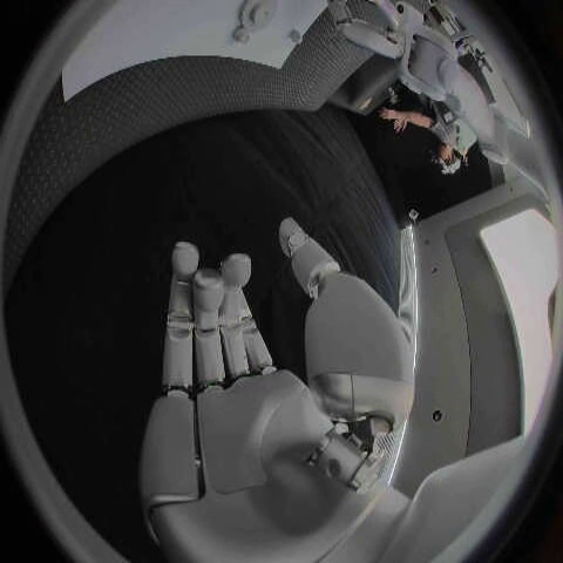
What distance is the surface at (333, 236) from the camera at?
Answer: 108.7 centimeters
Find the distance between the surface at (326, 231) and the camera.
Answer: 103.5 centimeters
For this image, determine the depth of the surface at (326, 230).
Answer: 103.6 centimeters
